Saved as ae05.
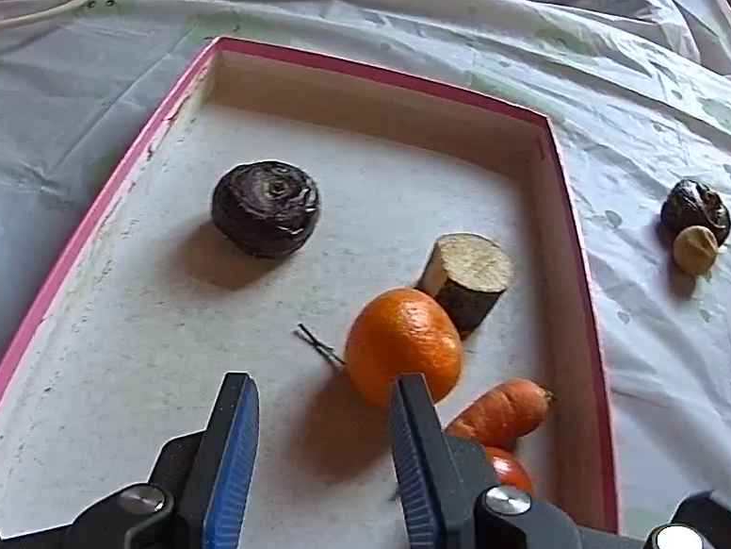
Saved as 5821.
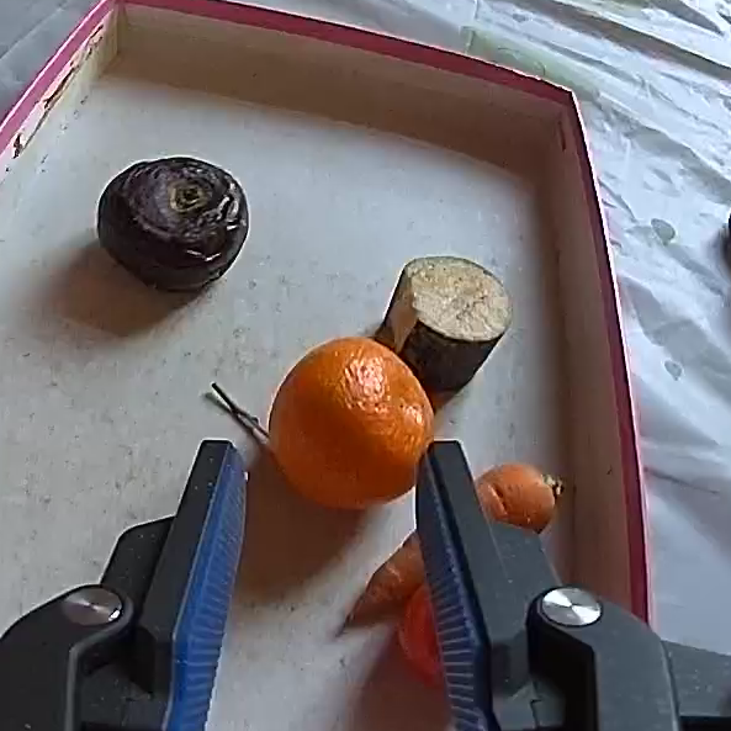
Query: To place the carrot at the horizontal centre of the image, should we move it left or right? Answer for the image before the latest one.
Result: left
